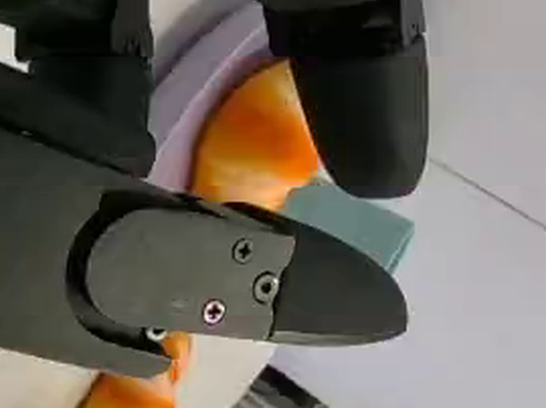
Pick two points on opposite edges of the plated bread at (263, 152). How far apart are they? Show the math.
True size ≈ 5.9 cm
Endpoints: (216, 105), (297, 186)
Apparent size = sqrt((297 - 216)^2 + (186 - 105)^2) = 115 px
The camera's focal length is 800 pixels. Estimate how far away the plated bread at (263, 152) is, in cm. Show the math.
Distance = focal length * true size / apparent size = 800 * 5.9 / 115 = 41.0 cm
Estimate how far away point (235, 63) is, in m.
0.381
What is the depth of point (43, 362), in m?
0.373
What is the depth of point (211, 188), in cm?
39.4
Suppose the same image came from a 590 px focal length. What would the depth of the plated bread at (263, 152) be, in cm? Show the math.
Distance = focal length * true size / apparent size = 590 * 5.9 / 115 = 30.3 cm
